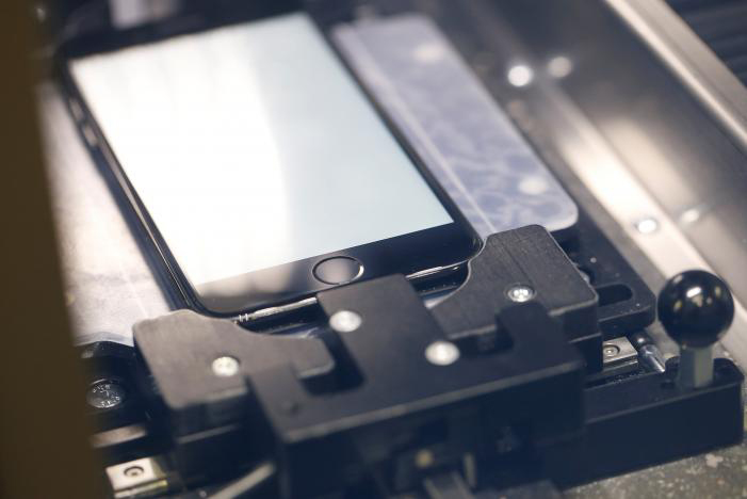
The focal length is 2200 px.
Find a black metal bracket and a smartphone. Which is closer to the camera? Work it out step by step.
Black metal bracket: pixel (425, 384), depth: about 44.8 cm
Smartphone: pixel (263, 165), depth: about 54.3 cm
Depths: 44.8 < 54.3
Closer: black metal bracket
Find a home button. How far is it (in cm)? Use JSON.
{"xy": [338, 270], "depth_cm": 50.1}
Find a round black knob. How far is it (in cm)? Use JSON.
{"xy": [696, 308], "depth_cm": 46.6}
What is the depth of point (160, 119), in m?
0.564
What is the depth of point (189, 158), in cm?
54.9
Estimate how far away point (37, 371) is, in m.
0.365
